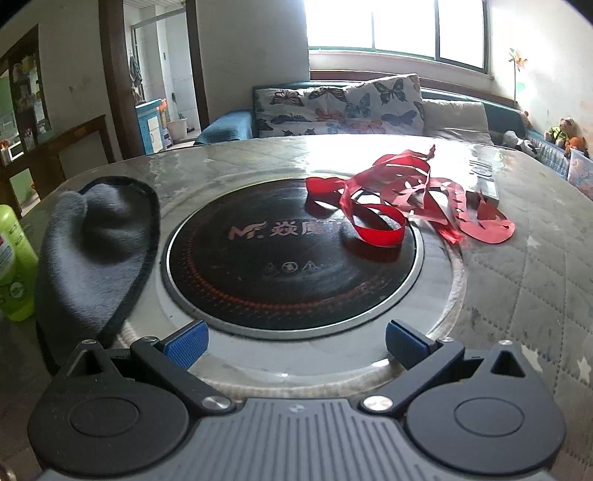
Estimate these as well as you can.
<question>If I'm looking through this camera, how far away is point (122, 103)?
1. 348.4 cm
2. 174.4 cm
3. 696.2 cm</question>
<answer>2. 174.4 cm</answer>
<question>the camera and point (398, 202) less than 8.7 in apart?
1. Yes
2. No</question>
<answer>2. No</answer>
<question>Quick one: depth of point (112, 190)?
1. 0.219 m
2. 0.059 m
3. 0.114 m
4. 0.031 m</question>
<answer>1. 0.219 m</answer>
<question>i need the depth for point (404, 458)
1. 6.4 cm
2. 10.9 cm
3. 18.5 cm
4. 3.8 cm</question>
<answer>4. 3.8 cm</answer>
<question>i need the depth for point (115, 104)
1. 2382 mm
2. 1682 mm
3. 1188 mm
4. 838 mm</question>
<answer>2. 1682 mm</answer>
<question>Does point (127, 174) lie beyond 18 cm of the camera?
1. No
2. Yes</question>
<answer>2. Yes</answer>
